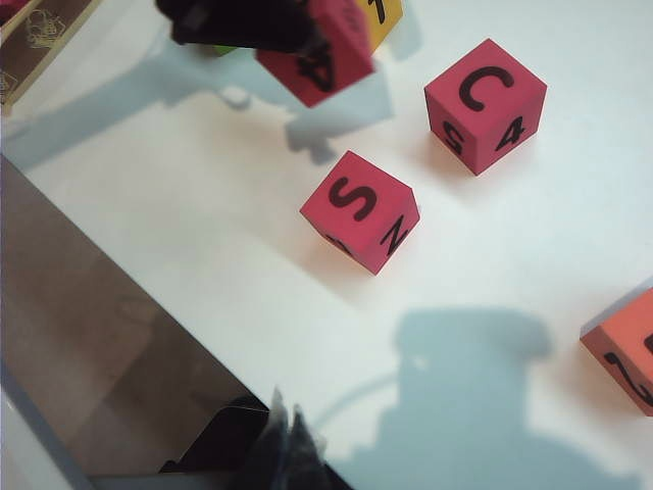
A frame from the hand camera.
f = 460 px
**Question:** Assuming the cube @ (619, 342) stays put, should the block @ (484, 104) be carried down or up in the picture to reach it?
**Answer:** down

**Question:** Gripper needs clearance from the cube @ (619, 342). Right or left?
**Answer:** left

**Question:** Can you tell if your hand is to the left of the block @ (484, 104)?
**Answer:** Yes

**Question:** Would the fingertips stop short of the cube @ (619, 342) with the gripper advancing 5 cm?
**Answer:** Yes

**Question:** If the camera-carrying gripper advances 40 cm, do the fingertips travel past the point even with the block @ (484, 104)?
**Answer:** Yes

